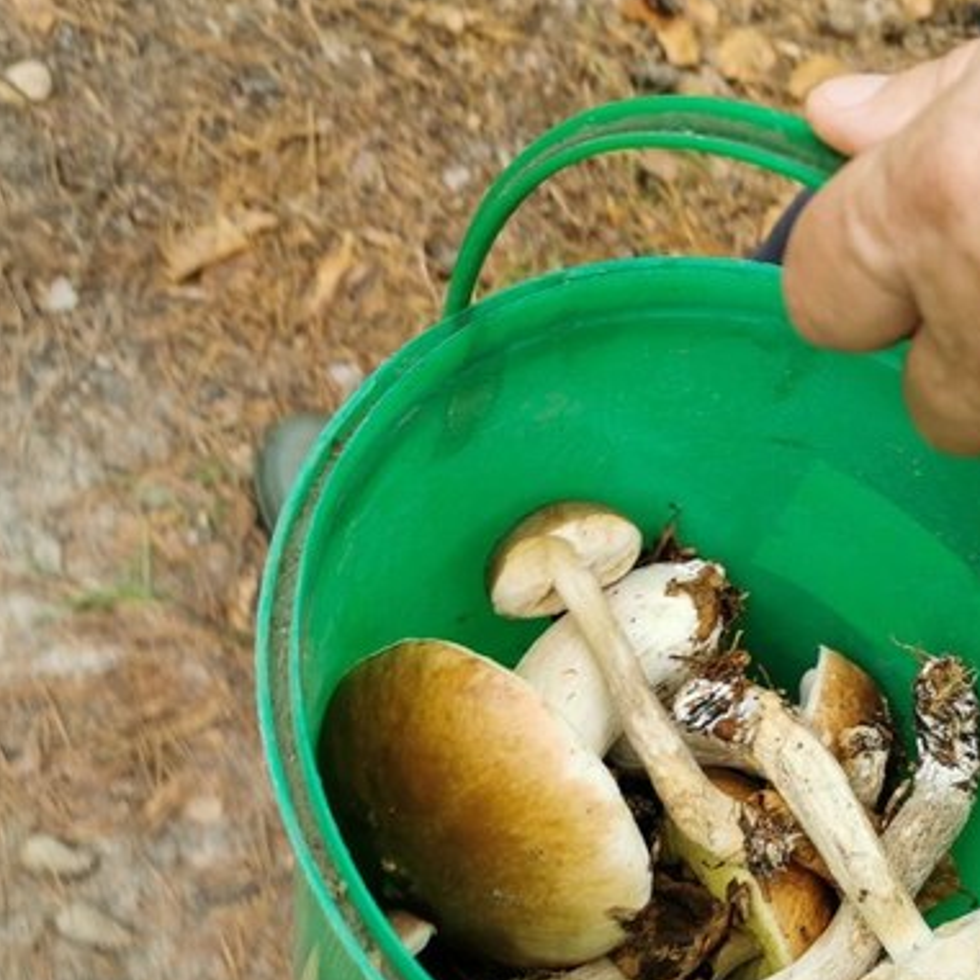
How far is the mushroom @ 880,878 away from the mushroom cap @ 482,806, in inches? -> 5.2
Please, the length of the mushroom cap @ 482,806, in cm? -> 9.8
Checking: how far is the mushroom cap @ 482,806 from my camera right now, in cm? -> 61.1
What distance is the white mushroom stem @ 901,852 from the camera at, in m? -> 0.711
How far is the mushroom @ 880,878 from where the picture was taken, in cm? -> 68.2
